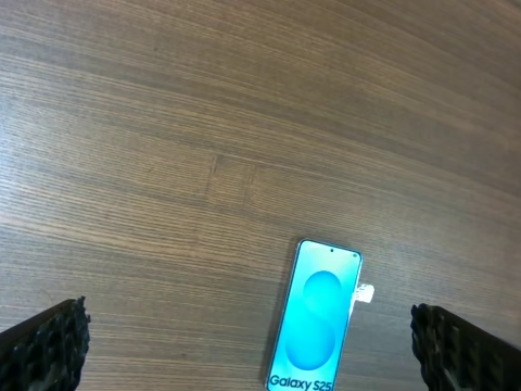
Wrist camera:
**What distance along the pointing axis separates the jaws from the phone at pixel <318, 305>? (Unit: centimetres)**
Something like 18.6 centimetres.

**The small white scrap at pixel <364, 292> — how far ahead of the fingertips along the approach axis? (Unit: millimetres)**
Approx. 211 millimetres.

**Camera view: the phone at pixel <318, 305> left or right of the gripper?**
Right, no doubt.

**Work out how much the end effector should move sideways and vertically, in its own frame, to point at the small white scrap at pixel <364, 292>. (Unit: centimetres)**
You'd move 11.0 centimetres right and 17.6 centimetres down.

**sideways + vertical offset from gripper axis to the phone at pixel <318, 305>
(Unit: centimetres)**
It's 5.8 centimetres right and 16.9 centimetres down in the gripper's frame.

